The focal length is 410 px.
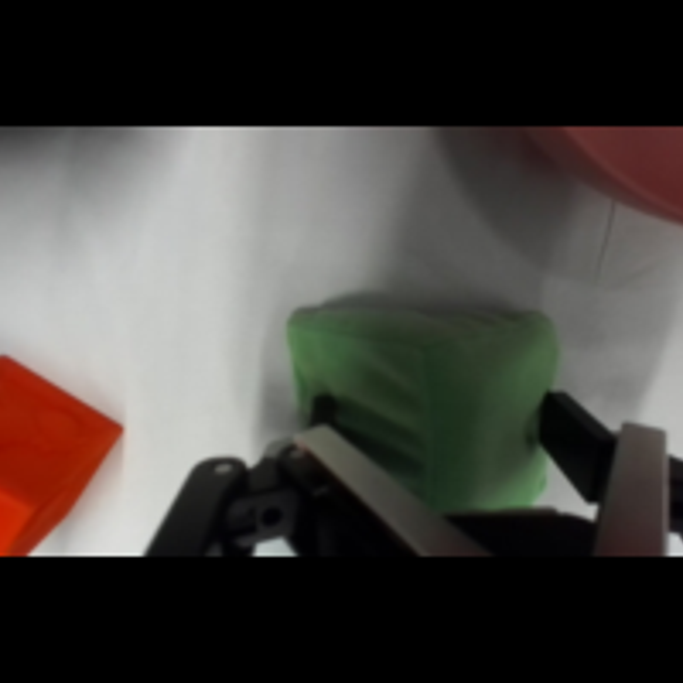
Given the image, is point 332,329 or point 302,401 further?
point 302,401

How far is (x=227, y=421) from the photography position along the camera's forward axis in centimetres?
17.0

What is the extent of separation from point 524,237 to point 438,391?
0.227 feet

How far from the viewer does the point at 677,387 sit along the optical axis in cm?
15.8

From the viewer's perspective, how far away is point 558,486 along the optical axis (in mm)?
169

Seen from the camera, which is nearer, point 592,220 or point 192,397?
point 592,220

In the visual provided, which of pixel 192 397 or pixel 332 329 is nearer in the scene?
pixel 332 329

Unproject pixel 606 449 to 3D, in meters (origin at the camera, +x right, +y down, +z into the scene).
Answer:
(0.073, 0.030, 0.111)

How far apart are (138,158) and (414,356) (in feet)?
0.383

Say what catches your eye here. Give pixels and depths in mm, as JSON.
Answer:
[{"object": "light-green triangle", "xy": [425, 394], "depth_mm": 121}, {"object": "white bench", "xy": [179, 251], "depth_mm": 154}, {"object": "red-orange block", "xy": [32, 445], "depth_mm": 145}]

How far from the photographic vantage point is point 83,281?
0.519ft

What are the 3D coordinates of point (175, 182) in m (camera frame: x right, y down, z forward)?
(-0.058, -0.056, 0.148)

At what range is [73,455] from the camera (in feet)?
0.495

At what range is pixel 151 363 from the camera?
0.543 ft

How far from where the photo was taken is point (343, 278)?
6.04 inches

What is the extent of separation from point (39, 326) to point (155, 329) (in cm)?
4.5

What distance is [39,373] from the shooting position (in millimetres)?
169

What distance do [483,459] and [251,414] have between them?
91 mm
